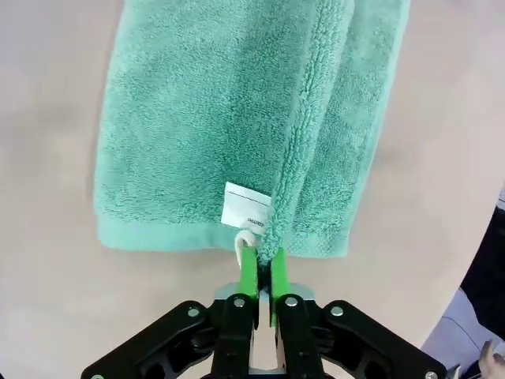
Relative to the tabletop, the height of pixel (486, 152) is 0 mm.
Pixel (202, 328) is 97 mm above the tabletop.
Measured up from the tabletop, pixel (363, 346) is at 113 mm.
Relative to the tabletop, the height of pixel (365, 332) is 110 mm.
